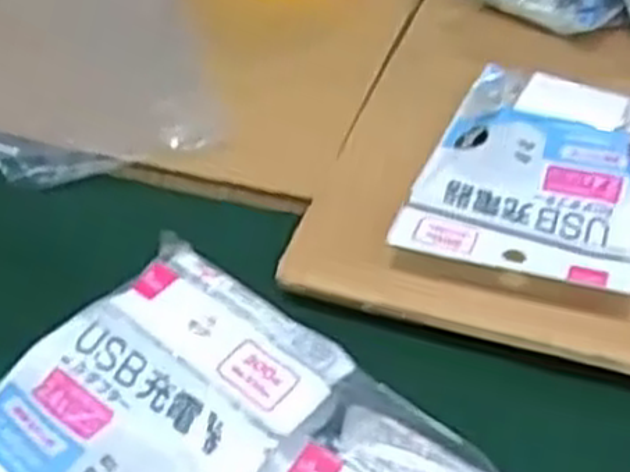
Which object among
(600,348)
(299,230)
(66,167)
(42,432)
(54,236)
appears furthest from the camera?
(54,236)

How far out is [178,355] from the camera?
0.348 m

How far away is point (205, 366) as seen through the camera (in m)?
0.343

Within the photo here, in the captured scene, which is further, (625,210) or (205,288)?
(625,210)

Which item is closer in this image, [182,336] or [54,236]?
[182,336]

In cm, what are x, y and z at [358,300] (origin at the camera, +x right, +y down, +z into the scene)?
(1.8, 2.6, 41.9)

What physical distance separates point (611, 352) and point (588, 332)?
0.012 m

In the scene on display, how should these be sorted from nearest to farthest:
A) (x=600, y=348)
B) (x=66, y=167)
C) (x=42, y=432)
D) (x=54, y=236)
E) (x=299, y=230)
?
(x=42, y=432) → (x=600, y=348) → (x=299, y=230) → (x=66, y=167) → (x=54, y=236)

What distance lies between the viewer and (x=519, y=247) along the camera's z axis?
1.329 feet

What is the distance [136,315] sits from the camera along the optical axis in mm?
360

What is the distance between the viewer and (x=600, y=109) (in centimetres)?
44.6

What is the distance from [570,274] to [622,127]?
3.24 inches

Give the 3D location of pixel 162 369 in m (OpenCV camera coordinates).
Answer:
(-0.052, 0.045, 0.347)

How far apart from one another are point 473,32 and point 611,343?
20.7cm

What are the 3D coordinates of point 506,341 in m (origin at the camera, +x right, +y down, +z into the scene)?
(0.077, 0.042, 0.409)

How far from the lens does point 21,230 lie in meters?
0.744

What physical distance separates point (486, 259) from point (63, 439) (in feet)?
0.563

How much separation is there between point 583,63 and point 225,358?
27.2 centimetres

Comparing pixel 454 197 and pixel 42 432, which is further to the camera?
pixel 454 197

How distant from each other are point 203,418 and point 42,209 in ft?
1.488

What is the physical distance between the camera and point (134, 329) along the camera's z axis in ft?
1.169

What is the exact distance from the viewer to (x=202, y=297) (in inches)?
14.29

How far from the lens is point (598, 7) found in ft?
1.690
